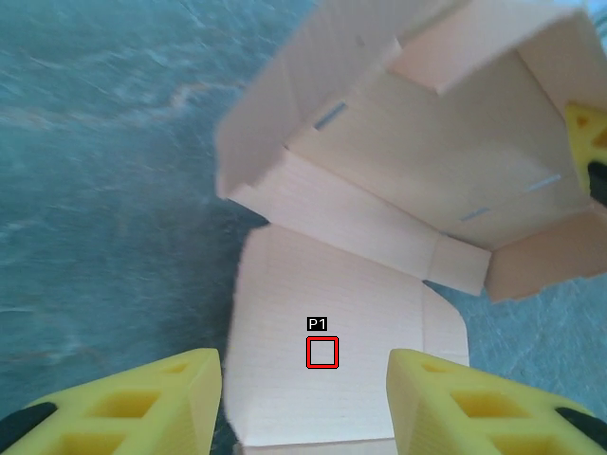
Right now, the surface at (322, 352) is 0.113 m from the gripper tips.
